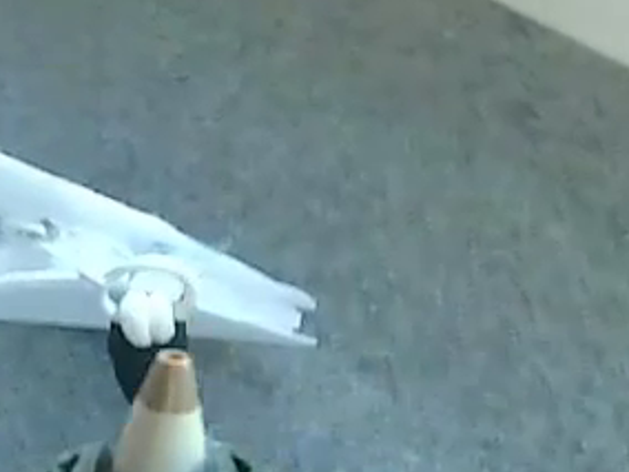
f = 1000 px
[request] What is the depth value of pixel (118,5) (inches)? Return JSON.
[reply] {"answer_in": 21.7}
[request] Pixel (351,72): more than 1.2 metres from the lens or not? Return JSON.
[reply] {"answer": false}
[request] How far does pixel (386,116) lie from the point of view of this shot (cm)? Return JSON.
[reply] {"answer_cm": 51.5}
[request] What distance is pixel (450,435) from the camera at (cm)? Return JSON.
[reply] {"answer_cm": 41.1}
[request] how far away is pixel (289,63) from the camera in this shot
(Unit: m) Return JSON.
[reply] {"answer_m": 0.533}
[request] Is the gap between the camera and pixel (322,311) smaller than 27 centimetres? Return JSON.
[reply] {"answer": false}
